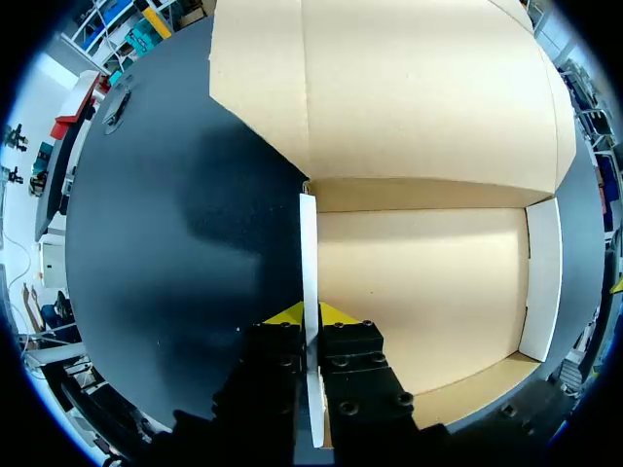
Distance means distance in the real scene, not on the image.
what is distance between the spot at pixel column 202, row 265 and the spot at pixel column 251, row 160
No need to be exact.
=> 81mm
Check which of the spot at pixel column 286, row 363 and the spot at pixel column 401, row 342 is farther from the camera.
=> the spot at pixel column 401, row 342
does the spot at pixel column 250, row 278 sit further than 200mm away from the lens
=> no
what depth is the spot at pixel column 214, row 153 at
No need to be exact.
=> 138mm
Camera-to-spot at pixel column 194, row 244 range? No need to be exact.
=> 130mm
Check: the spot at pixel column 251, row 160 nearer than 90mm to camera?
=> no
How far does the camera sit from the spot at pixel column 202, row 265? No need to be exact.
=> 128mm
